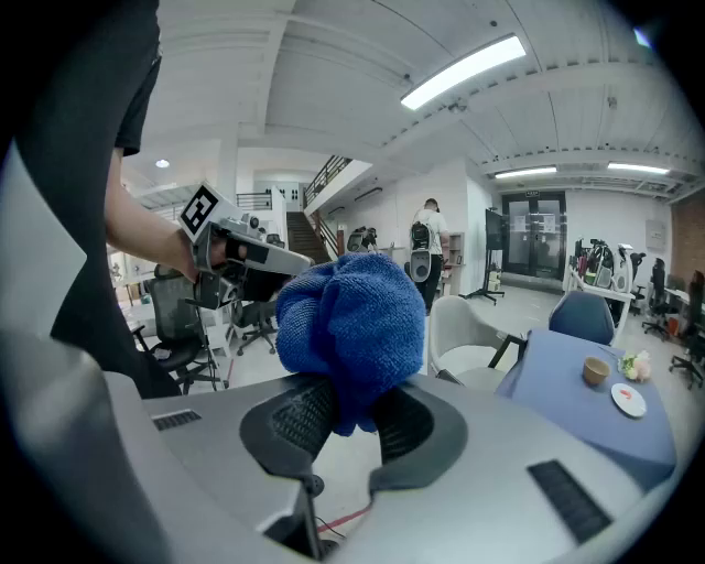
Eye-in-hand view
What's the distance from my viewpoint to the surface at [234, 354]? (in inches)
approximately 64 inches
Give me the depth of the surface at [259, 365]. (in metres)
approximately 1.51 metres
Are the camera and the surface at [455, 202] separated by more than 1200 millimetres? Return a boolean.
true
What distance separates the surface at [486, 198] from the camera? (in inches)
approximately 122 inches
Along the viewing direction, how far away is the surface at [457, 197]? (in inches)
approximately 111 inches
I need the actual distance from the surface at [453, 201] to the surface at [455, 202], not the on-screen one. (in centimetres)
approximately 6 centimetres
